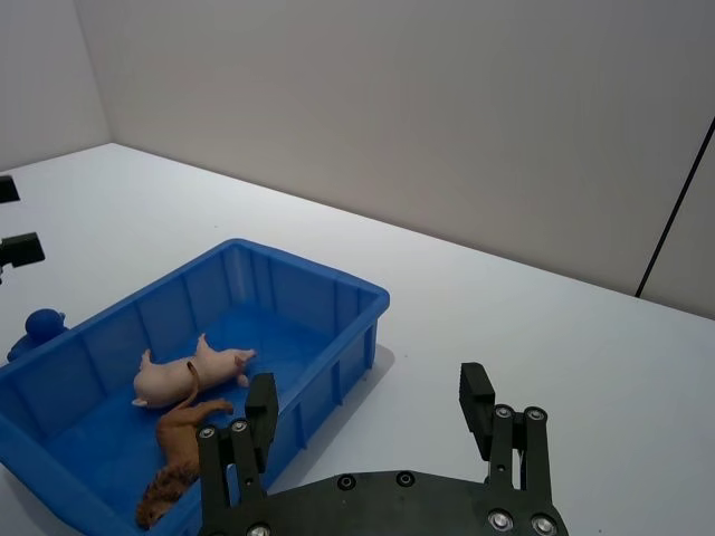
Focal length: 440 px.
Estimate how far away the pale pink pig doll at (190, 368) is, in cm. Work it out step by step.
Physical size ~ 9.3 cm
Edge pixels: (134, 382), (255, 353)
Size in pixels = sqrt((255 - 134)**2 + (382 - 353)**2) = 124 px
Distance = focal length * physical size / size in pixels = 440 * 9.3 / 124 = 33.0 cm
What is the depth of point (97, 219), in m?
0.613
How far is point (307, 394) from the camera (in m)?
0.295
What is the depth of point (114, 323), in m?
0.336
